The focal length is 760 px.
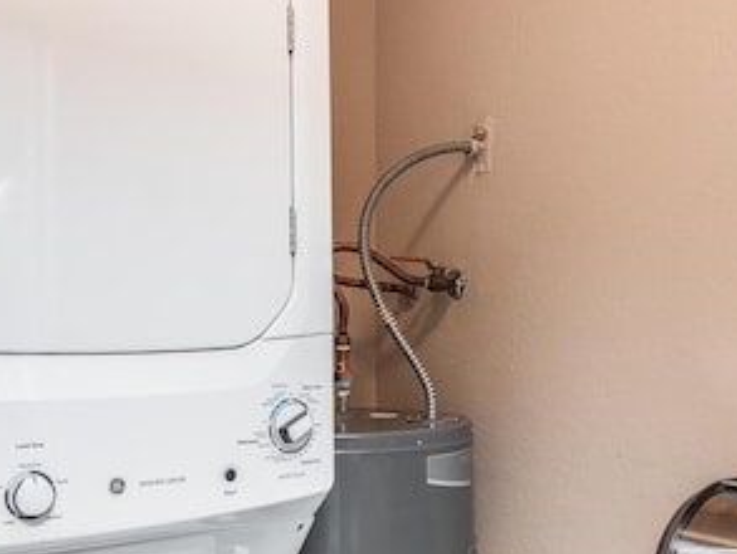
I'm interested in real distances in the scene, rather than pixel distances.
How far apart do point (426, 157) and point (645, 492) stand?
0.78 m

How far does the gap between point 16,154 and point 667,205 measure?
997 millimetres

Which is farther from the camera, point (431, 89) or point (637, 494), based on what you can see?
point (431, 89)

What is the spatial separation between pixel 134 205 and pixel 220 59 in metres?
0.26

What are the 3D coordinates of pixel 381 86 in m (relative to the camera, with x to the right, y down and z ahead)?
(0.03, -0.49, 2.06)

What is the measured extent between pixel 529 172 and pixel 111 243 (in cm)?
91

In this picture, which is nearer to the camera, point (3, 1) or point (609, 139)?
point (3, 1)

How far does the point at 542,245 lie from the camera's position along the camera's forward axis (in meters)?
1.53

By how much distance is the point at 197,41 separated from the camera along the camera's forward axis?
106cm

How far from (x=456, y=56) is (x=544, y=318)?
66 cm

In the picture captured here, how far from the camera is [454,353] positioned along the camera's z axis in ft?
5.65

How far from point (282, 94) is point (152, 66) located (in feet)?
0.69

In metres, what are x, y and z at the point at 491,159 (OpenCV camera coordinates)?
(0.26, -0.24, 1.65)

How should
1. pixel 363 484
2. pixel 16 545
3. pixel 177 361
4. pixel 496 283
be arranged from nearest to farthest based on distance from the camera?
1. pixel 16 545
2. pixel 177 361
3. pixel 363 484
4. pixel 496 283

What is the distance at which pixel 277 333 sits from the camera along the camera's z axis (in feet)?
3.62

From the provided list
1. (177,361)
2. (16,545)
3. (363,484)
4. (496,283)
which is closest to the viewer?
(16,545)

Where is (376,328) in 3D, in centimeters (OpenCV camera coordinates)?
(2, 14, 202)

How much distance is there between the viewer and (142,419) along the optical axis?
929 mm

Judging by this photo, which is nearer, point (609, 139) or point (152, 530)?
point (152, 530)

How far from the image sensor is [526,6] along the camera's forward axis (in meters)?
1.61

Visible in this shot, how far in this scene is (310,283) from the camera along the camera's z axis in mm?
1155

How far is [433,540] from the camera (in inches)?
52.5

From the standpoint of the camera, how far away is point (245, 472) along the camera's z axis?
1.01m
